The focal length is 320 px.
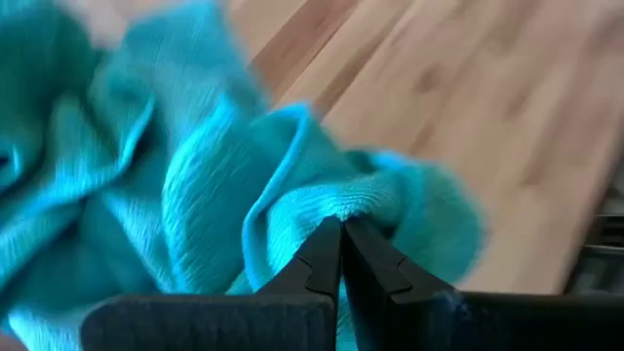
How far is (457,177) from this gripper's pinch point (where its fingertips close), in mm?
274

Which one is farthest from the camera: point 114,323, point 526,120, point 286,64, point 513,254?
point 526,120

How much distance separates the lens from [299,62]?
12.38 inches

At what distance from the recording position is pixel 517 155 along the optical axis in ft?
1.20

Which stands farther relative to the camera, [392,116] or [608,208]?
[608,208]

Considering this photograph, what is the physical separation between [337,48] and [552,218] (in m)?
0.32

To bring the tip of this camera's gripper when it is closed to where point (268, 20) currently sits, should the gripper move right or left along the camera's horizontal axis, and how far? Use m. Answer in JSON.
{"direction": "left", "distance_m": 0.055}

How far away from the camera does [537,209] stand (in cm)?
36.2

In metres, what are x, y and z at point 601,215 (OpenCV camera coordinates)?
(0.330, 0.043, 0.359)

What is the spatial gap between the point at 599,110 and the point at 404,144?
0.30 meters

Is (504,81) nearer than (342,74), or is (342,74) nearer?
(342,74)

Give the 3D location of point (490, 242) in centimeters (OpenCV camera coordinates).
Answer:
(19.1, 6.9, 33.9)

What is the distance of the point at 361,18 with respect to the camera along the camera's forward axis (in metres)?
0.34

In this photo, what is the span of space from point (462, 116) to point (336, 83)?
0.494 ft

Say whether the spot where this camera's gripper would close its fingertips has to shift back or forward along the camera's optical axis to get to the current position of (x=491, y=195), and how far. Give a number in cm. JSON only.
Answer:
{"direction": "forward", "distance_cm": 23.9}

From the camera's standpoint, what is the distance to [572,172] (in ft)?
1.26

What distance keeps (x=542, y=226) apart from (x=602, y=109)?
19.6 centimetres

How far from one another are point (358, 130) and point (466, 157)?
0.13 m

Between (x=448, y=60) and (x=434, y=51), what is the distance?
0.02 m

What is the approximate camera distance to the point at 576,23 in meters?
0.43

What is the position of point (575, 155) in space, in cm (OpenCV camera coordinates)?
(32.6, -2.9, 39.0)

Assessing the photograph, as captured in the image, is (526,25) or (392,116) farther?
(526,25)

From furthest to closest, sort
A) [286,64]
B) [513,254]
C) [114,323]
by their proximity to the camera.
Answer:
[513,254], [286,64], [114,323]

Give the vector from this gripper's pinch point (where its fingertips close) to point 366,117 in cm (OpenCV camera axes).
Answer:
(4.3, -8.1, 21.4)

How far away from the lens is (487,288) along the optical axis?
1.081 ft

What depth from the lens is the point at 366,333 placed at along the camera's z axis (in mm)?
74

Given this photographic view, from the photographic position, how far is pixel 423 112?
34.2 cm
